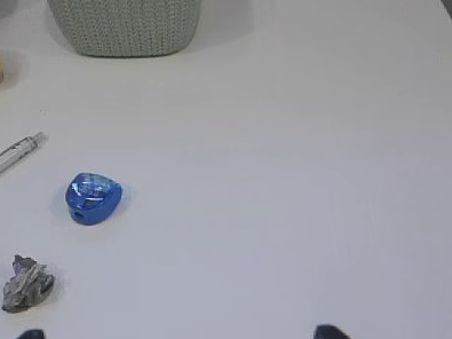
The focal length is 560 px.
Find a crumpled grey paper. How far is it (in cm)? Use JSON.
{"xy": [26, 285], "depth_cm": 37.1}
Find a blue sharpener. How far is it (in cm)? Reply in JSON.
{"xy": [94, 196], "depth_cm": 41.4}
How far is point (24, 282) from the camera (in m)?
0.372
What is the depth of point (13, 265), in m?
0.402
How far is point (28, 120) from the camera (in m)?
0.499
